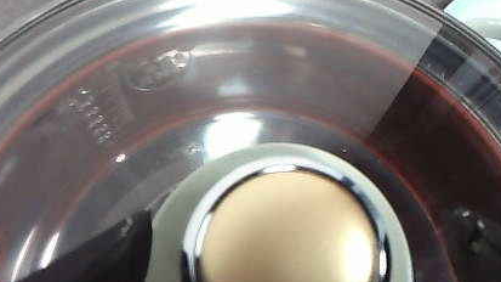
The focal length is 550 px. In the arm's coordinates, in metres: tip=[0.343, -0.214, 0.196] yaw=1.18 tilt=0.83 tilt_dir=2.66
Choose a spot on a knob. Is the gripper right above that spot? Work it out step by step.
Knob: at (289, 264)
Spot straight below the gripper: (301, 226)
Offset right in the picture ~ -0.004 m
Offset up in the picture ~ -0.011 m
Picture right, in the arm's axes = (cos(yaw), sin(yaw)) = (cos(1.18), sin(1.18)) = (0.381, 0.925)
Picture up, in the arm's axes = (-sin(yaw), cos(yaw)) = (-0.925, 0.381)
Move = offset right * picture right + offset up * picture up = -0.004 * (0.381, 0.925) + (-0.011) * (-0.925, 0.381) = (0.009, -0.008) m
Target = tip + move = (0.343, -0.214) + (0.009, -0.008) = (0.352, -0.222) m
Distance to move = sqrt(0.009**2 + (-0.008)**2) = 0.012 m
Lined up (within 0.02 m)? 0.012 < 0.02, so yes
